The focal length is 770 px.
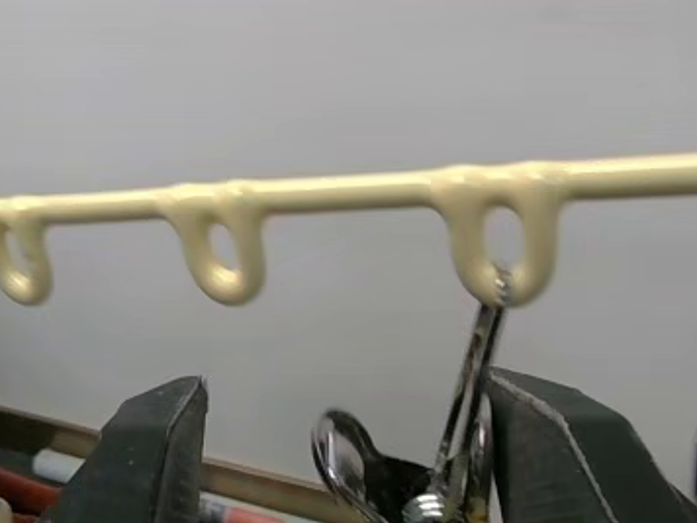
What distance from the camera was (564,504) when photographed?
0.256ft

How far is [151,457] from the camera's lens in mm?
75

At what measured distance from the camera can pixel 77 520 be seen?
67 millimetres

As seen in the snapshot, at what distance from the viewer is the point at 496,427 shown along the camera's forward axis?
0.338ft

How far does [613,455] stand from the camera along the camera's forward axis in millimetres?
76

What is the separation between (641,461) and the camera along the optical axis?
7.6cm
